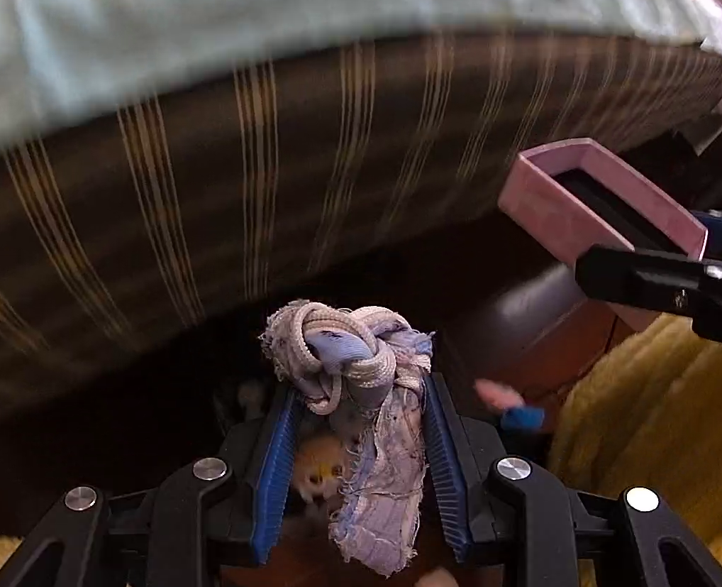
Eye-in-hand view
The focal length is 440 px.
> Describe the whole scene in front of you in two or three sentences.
A black gripper with blue ridged pads has a frayed, pale purple and white knotted cloth between its jaws, over a dark reddish-brown floor. Behind it hangs dark brown fabric with tan stripes, with a pale blue-green cloth above, and a few small items lie in the shadows below. On the right, another black gripper part is by a pink, open box-like object, above some fuzzy yellow fabric.
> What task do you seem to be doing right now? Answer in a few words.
Picking up a knotted cloth item
> Give me the depth of the spot located at (680, 422). I need it in inches. Leave out the unit.
8.9
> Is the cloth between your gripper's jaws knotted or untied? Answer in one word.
Knotted
